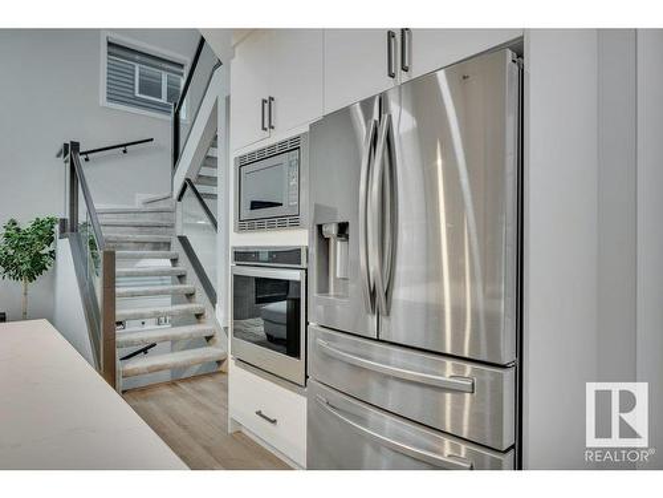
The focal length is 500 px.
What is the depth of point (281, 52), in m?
2.35
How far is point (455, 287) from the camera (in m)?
1.55
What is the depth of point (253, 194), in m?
2.53
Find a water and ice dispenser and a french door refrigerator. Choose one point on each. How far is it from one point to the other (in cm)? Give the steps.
Water and ice dispenser: pixel (333, 259), depth: about 208.4 cm
French door refrigerator: pixel (415, 276), depth: about 165.5 cm
Difference in the image plane: about 27.5 cm
Depth difference = 208.4 - 165.5 = 42.9 cm
Straight-line distance = sqrt(difference in the image plane^2 + depth difference^2) = sqrt(27.5^2 + 42.9^2) = 51.0 cm
